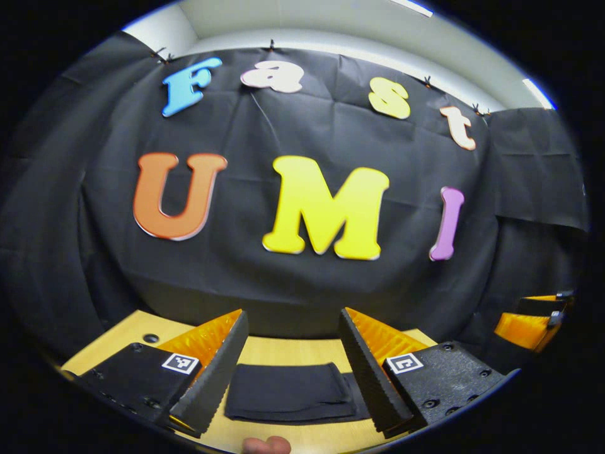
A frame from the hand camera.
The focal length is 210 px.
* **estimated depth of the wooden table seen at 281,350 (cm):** 47.6
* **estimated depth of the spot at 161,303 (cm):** 48.2
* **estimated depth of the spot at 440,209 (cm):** 58.3
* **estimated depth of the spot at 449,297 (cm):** 56.6
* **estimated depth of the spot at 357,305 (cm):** 55.4
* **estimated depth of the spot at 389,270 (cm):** 55.1
